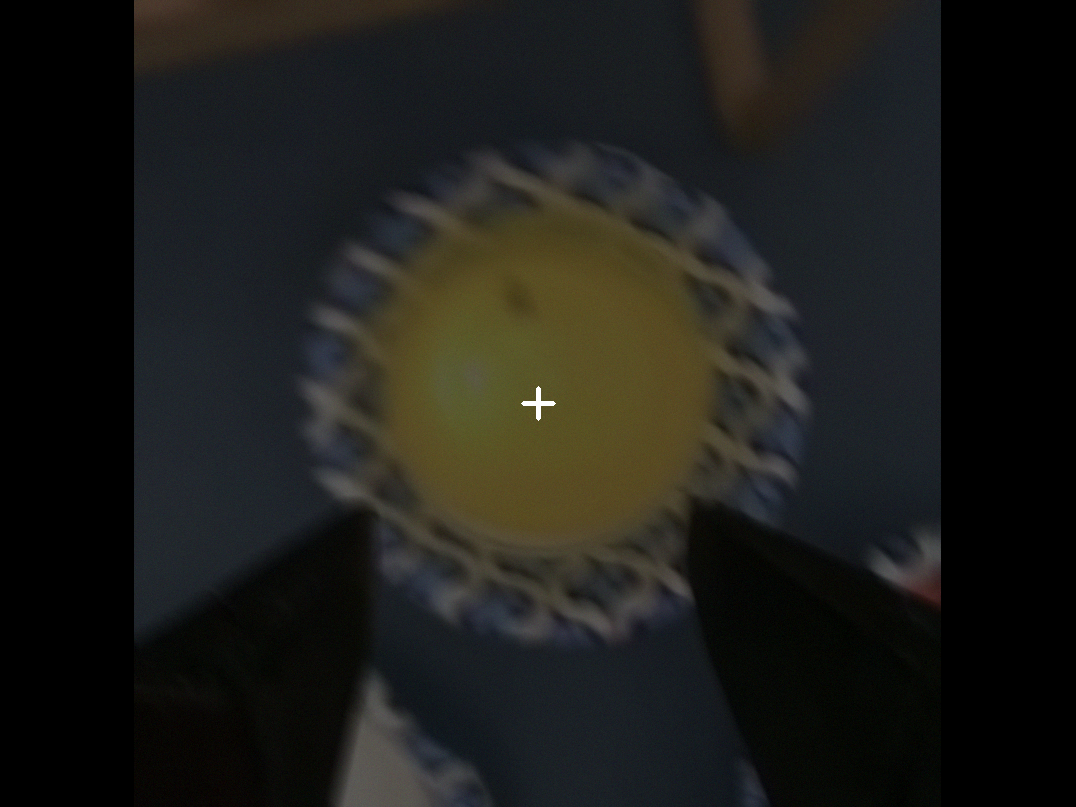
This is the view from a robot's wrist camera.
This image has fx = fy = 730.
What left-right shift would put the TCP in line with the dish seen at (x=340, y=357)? 58 millimetres left.
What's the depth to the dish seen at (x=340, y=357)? 277 millimetres.
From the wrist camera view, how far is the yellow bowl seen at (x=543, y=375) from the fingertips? 208 millimetres.
